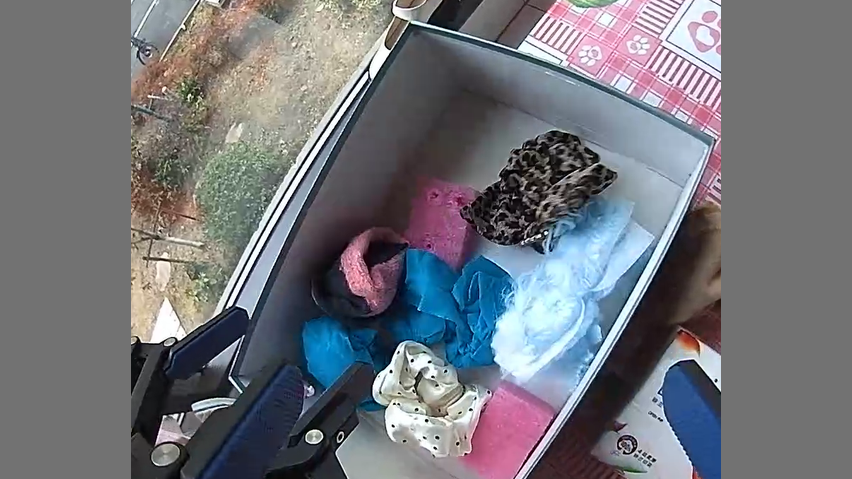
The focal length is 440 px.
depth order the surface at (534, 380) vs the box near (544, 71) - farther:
the surface at (534, 380)
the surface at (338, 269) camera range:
28.8 centimeters
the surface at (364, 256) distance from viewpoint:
29.1 centimeters
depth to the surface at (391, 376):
28.2 centimeters
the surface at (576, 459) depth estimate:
27.3 centimeters
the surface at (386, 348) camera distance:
30.5 centimeters
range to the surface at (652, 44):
28.3 centimeters
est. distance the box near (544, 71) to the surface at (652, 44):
13.3 centimeters
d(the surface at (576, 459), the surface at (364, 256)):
20.9 centimeters
